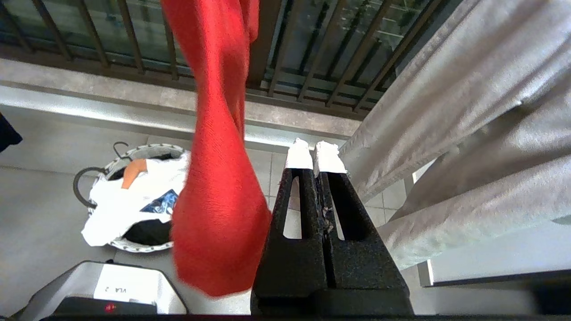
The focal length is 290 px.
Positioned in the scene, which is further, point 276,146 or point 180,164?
point 276,146

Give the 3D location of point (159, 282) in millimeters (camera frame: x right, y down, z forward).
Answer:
(-398, 376, 883)

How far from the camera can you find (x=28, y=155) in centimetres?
110.6

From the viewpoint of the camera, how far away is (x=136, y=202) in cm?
84.7

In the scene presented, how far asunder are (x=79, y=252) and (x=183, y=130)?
596 mm

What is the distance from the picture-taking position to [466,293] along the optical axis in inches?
47.76

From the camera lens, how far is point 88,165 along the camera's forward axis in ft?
3.750

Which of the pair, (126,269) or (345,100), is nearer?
(126,269)

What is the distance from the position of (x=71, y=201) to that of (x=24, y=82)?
449 mm

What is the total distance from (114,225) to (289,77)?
2.571 feet

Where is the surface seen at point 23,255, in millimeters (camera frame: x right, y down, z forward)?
(-913, 329, 984)

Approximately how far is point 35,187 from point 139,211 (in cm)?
56.4

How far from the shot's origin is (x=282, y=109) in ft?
3.888

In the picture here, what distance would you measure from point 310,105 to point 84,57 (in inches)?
34.59

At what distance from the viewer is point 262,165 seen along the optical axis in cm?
134.2

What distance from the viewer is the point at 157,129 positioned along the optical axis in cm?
124.7

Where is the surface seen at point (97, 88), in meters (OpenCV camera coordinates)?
(-0.707, -0.265, 1.058)

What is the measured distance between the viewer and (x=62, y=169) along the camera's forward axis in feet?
3.656

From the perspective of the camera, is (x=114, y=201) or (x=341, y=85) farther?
(x=341, y=85)

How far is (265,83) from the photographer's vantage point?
1.144 m

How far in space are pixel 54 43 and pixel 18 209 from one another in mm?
611
